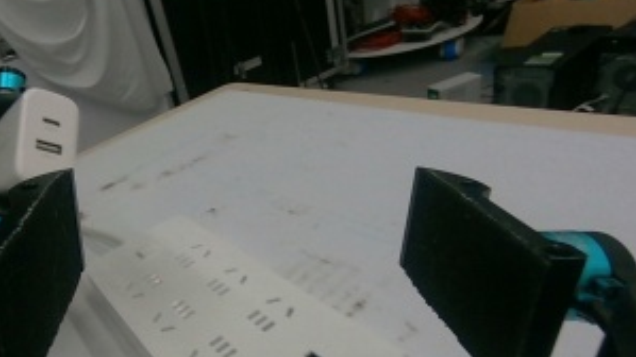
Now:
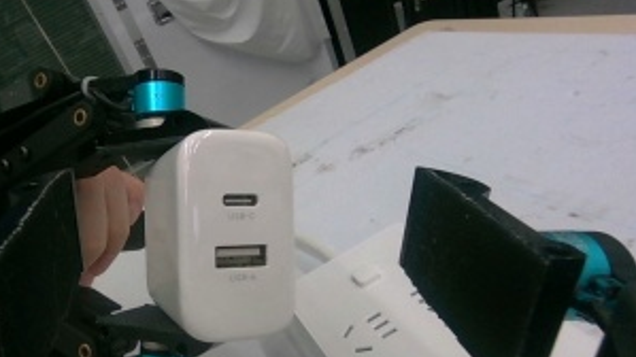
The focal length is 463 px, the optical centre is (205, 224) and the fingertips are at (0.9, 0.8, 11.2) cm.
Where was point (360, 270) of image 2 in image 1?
[143, 247]
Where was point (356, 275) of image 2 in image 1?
[140, 251]
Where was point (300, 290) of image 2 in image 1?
[99, 264]
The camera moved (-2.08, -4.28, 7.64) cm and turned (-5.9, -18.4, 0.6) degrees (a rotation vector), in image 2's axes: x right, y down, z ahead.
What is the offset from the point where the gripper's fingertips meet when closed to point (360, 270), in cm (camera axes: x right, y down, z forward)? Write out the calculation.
In image 1: (143, 247)
Lens distortion: small
Corrected for the turn = (143, 247) rotated by (5.9, 18.4, -0.6) degrees = (293, 199)
Parallax in y = 199 - 270 = -71 px
Pixels from centre = 199 - 224 = -25 px
Depth = (focal length · move down - pixels from centre · move ahead) / parallax = (463 · (-4.28) - (-25) · 7.64) / (-71) = (-1981.64 - (-191)) / (-71) = -1790.64 / (-71) = 25.2 cm
Right of the camera = (x - centre x) · depth / focal length = (360 - 205) · 25.2 / 463 = 8.4 cm
Down from the camera = (y - centre y) · depth / focal length = (270 - 224) · 25.2 / 463 = 2.5 cm
From the fingertips = (right, down, depth) - fingertips = (8.4, 2.5, 25.2) - (0.9, 0.8, 11.2) = (7.5, 1.7, 14.0) cm
Would closing now pinch that exact spot? no
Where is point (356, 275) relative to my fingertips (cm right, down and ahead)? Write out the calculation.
In image 1: (140, 251)
Lens distortion: small
Corrected for the turn = (140, 251) rotated by (5.9, 18.4, -0.6) degrees = (290, 203)
Parallax in y = 203 - 275 = -72 px
Pixels from centre = 203 - 224 = -21 px
Depth = (focal length · move down - pixels from centre · move ahead) / parallax = (463 · (-4.28) - (-21) · 7.64) / (-72) = (-1981.64 - (-160.44)) / (-72) = -1821.2 / (-72) = 25.3 cm
Right of the camera = (x - centre x) · depth / focal length = (356 - 205) · 25.3 / 463 = 8.3 cm
Down from the camera = (y - centre y) · depth / focal length = (275 - 224) · 25.3 / 463 = 2.8 cm
From the fingertips = (right, down, depth) - fingertips = (8.3, 2.8, 25.3) - (0.9, 0.8, 11.2) = (7.4, 2.0, 14.1) cm
Would closing now pinch that exact spot? no
